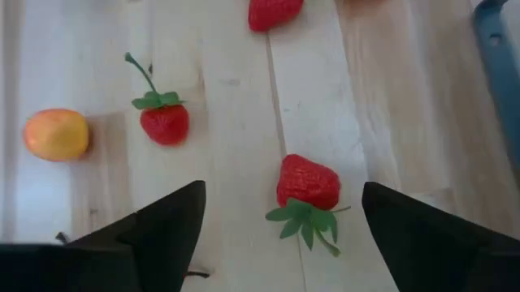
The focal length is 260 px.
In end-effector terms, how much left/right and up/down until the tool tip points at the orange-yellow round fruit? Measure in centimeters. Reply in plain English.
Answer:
Roughly 12.0 centimeters to the left and 1.2 centimeters up.
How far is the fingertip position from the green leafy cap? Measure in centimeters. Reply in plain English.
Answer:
It measures 3.3 centimeters.
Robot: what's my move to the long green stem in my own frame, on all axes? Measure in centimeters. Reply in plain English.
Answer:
Shift 8.6 centimeters to the left, 4.2 centimeters up and 7.7 centimeters forward.
